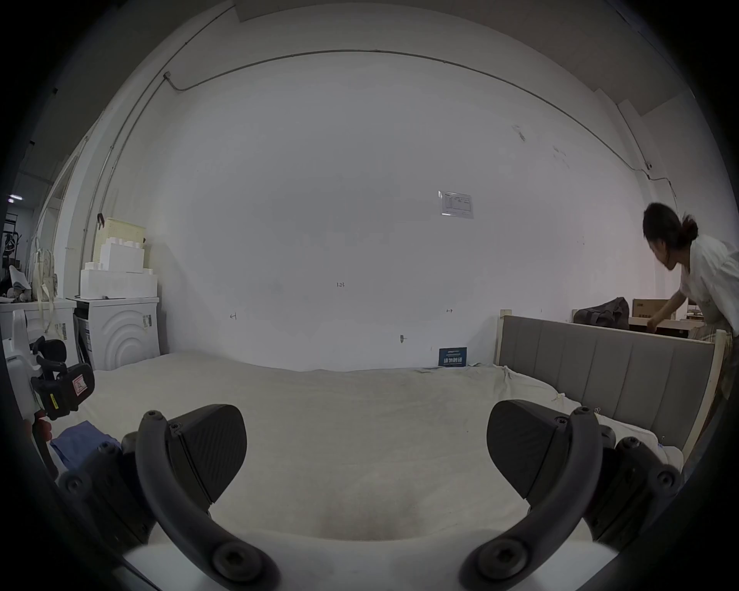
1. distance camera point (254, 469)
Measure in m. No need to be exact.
approx. 0.35 m
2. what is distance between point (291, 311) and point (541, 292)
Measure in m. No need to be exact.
approx. 1.64 m
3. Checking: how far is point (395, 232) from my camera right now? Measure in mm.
approx. 1177 mm
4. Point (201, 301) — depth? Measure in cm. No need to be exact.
approx. 112 cm
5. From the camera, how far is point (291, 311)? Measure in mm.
approx. 1148 mm
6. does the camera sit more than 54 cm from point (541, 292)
yep
